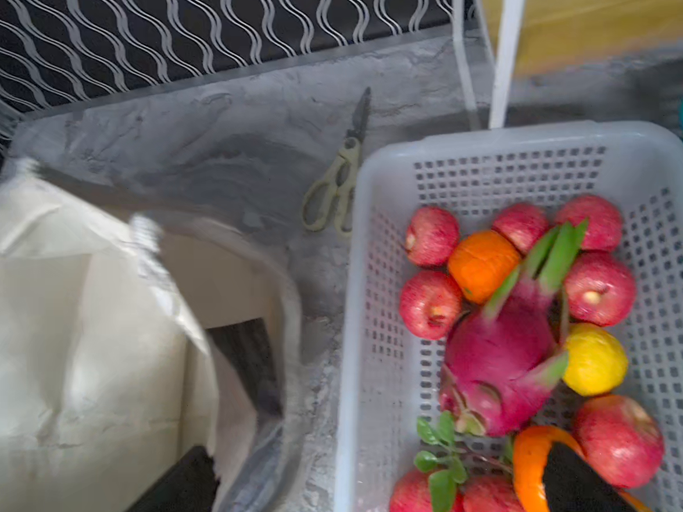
Sweeping your gaze down the frame from its upper edge, which would you notice first, the orange at (x=528, y=473) or the dragon fruit at (x=499, y=366)? -> The dragon fruit.
If this image were rotated 180 degrees, which side of the gripper would the orange at (x=528, y=473) be on, right or left? -> Left.
Does the dragon fruit at (x=499, y=366) appear somewhere other than right of the photo's centre? -> No.
